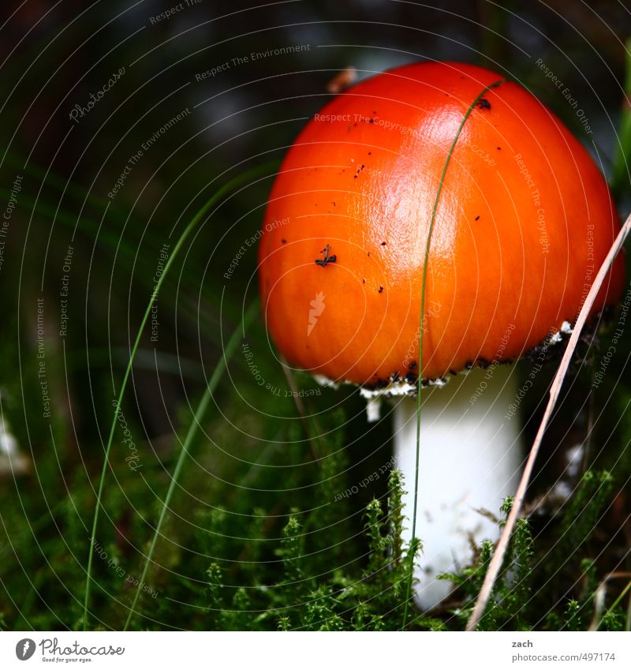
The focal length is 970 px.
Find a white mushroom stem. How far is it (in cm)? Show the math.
Location: (456, 469)
Edges: (427, 609), (477, 368)
Size in the image = sqrt((477 - 427)^2 + (609 - 368)^2) = 246 px
True size ≈ 5.1 cm
Distance from the camera = focal length * true size / size in the image = 970 * 5.1 / 246 = 20.1 cm
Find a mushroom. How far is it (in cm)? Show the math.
Location: (476, 275)
Edges: (428, 62), (444, 595)
Size in the image = sqrt((444 - 428)^2 + (595 - 62)^2) = 533 px
True size ≈ 9.9 cm
Distance from the camera = focal length * true size / size in the image = 970 * 9.9 / 533 = 18.0 cm
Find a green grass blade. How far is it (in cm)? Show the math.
Location: (423, 312)
Edges: (403, 627), (486, 87)
Size in the image = sqrt((486 - 403)^2 + (627 - 87)^2) = 546 px
True size ≈ 9.7 cm
Distance from the camera = focal length * true size / size in the image = 970 * 9.7 / 546 = 17.2 cm
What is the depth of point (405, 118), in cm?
18.2
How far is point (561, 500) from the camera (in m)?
0.21
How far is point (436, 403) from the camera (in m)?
0.20
